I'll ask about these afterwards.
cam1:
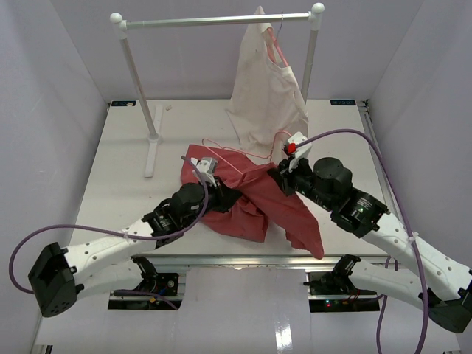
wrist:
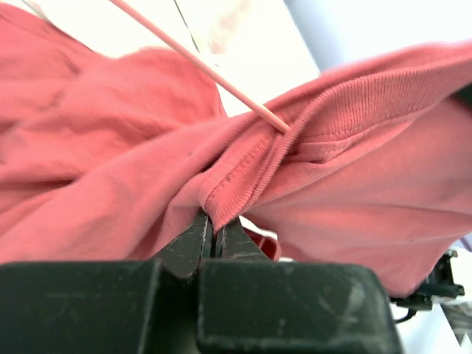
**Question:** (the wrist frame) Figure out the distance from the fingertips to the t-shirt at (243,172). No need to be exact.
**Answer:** It's 0.03 meters.

